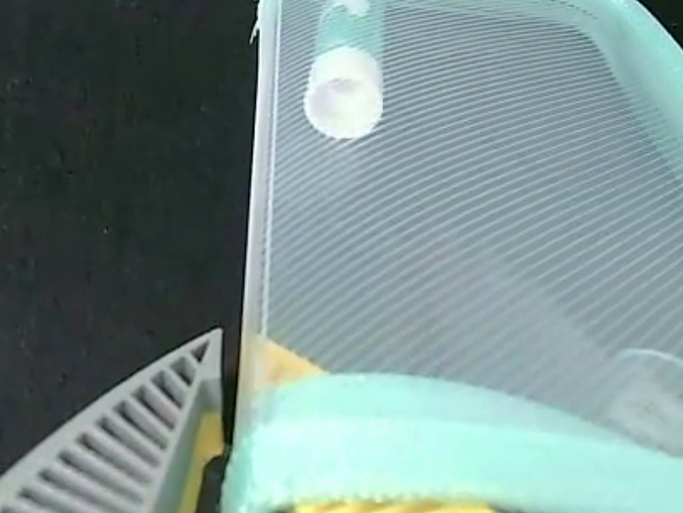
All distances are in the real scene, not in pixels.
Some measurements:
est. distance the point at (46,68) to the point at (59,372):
11.2 cm
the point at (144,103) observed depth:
27.2 cm
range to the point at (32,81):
26.9 cm
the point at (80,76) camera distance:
27.0 cm
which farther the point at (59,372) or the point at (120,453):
the point at (59,372)
